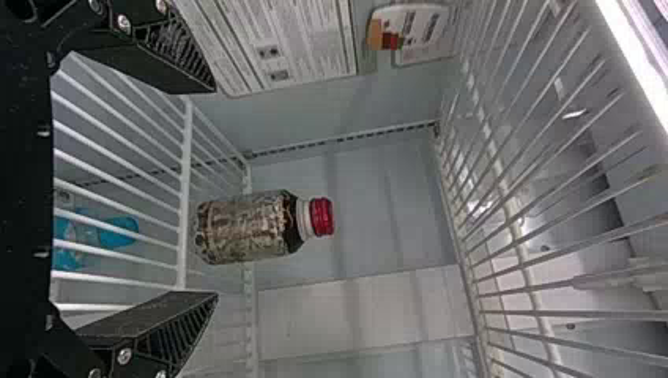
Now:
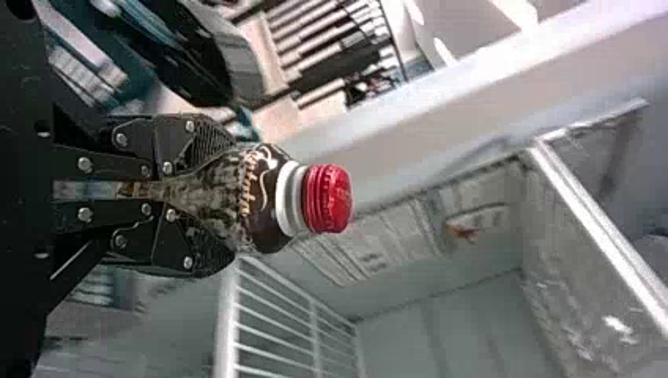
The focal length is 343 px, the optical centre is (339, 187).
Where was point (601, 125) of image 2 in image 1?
out of view
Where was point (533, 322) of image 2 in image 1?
[433, 179]
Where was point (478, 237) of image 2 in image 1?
[403, 56]
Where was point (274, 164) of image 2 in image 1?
moved
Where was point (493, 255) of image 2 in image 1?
[413, 96]
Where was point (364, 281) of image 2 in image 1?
[260, 93]
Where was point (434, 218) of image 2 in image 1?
out of view
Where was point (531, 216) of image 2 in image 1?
[472, 21]
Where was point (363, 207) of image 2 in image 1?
out of view
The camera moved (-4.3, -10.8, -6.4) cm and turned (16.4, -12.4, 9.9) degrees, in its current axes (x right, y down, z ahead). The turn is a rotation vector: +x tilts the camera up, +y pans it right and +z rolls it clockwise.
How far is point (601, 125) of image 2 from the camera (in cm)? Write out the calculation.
Match in image 1: out of view, so can't triangulate
Estimated depth: about 28.7 cm
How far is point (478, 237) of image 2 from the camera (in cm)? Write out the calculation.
Match in image 1: (403, 56)
Lens distortion: small
Corrected for the turn = (403, 56) rotated by (-16.4, 12.4, -9.9) degrees = (461, 140)
Parallax in y = 140 - 237 = -97 px
Pixels from centre = 140 - 187 = -47 px
Depth = (focal length * move down - pixels from centre * move ahead) / parallax = (343 * (-10.8) - (-47) * (-6.4)) / (-97) = (-3704.4 - 300.8) / (-97) = -4005.2 / (-97) = 41.3 cm
